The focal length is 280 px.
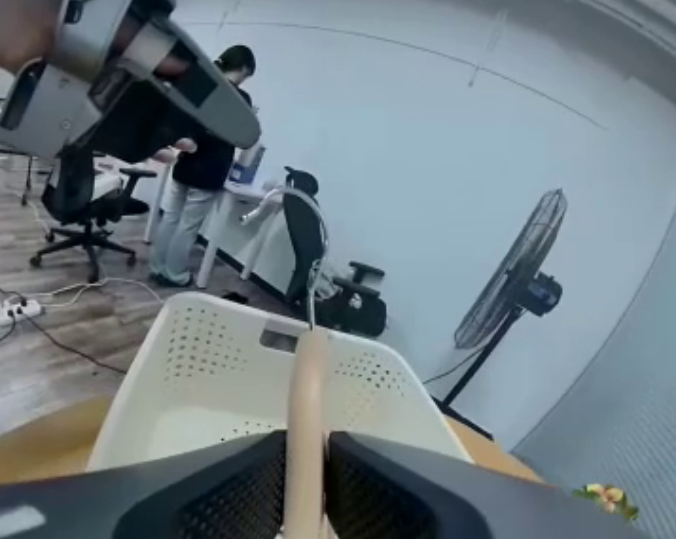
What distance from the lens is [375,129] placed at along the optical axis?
180.1 centimetres

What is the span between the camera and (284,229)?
2129 mm

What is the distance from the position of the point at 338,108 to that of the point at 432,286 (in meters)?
1.367

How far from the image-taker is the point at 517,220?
1.499m

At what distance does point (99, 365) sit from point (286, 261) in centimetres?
143.9

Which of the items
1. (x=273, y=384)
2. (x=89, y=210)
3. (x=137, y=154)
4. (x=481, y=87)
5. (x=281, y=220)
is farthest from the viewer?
(x=281, y=220)

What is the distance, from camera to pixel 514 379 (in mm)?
1525

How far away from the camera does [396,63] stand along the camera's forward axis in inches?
67.20

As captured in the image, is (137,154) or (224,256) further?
(224,256)

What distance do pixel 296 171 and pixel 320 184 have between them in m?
0.405

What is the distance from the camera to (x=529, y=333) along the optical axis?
148.7cm

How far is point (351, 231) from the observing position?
1.909 m

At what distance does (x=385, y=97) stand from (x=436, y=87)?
1.085 feet

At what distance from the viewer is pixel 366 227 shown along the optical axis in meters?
1.866

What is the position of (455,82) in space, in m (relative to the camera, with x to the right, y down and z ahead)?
(0.735, -1.171, 1.579)

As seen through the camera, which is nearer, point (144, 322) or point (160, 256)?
point (144, 322)

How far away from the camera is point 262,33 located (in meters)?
2.086

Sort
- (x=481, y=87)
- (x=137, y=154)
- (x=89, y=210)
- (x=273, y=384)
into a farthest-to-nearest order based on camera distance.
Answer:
(x=481, y=87)
(x=89, y=210)
(x=273, y=384)
(x=137, y=154)

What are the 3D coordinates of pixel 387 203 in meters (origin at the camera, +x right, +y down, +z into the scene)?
(0.313, -0.423, 1.803)

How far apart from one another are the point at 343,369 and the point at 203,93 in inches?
10.45

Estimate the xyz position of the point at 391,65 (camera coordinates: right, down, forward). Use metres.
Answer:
(0.368, -1.375, 1.722)

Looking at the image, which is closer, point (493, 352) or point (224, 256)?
point (493, 352)

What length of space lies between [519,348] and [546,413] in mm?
397
